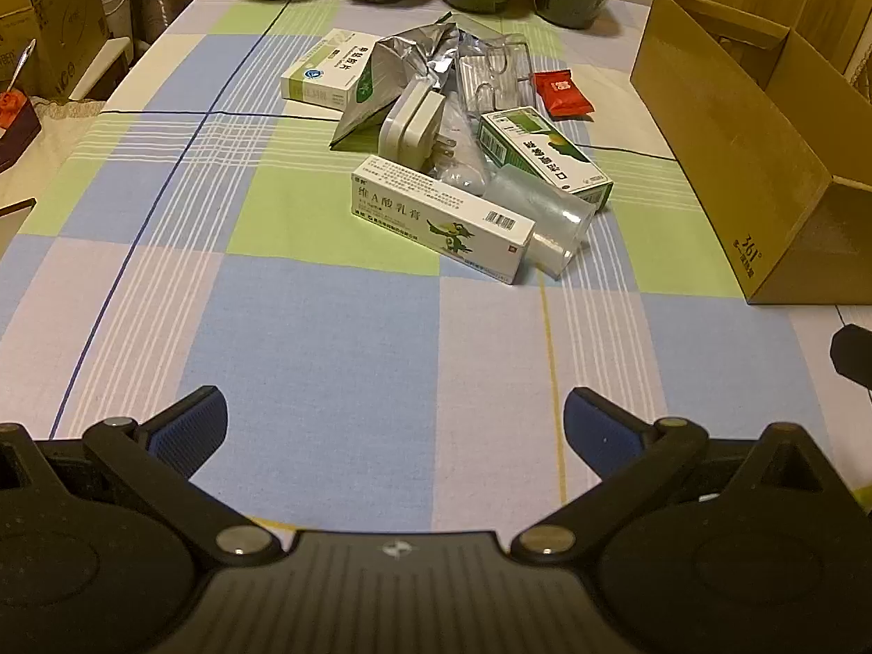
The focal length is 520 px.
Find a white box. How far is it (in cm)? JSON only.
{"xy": [458, 226], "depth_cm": 33.9}
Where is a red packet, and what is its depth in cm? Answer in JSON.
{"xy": [563, 100], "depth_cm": 47.9}
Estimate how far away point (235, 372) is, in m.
0.290
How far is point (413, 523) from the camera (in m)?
0.245
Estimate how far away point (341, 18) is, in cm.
58.5
